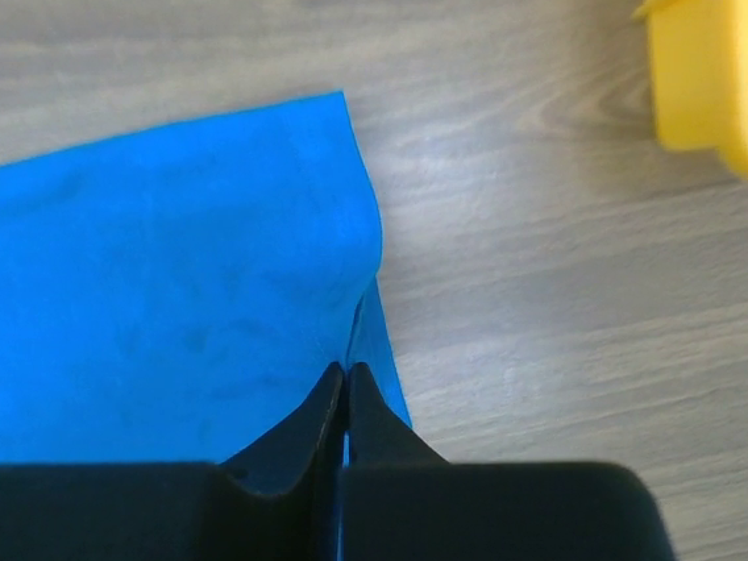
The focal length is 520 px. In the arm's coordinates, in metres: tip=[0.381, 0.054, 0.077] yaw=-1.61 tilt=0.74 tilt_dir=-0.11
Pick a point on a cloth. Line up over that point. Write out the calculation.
Cloth: at (156, 287)
Spot straight below the gripper: (345, 337)
Gap right in the image ≈ -0.071 m
Gap up in the image ≈ 0.020 m
Image right, in the arm's axes = (cos(yaw), sin(yaw)) = (cos(-1.61), sin(-1.61)) = (-0.039, -0.999)
Image up, in the arm's axes = (-sin(yaw), cos(yaw)) = (0.999, -0.039)
Move = gap right × image right + gap up × image up = -0.071 × (-0.039, -0.999) + 0.020 × (0.999, -0.039) = (0.023, 0.070) m
Target = tip + move = (0.381, 0.054) + (0.023, 0.070) = (0.404, 0.124) m
Length of the move = √(0.023² + 0.070²) = 0.074 m
Lined up before moving (within 0.02 m)? 0.074 ≥ 0.02, so no
